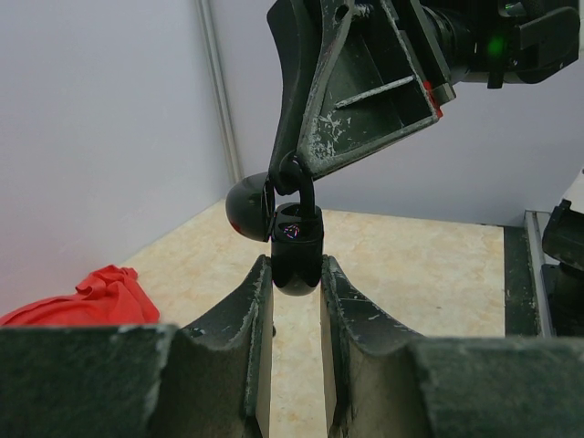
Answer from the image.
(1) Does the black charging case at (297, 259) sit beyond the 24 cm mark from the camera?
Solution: no
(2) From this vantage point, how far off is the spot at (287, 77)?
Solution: ~18.1 cm
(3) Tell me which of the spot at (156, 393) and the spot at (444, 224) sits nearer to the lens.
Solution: the spot at (156, 393)
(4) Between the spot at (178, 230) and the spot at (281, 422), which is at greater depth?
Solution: the spot at (178, 230)
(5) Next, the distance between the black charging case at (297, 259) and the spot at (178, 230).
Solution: ~78.2 cm
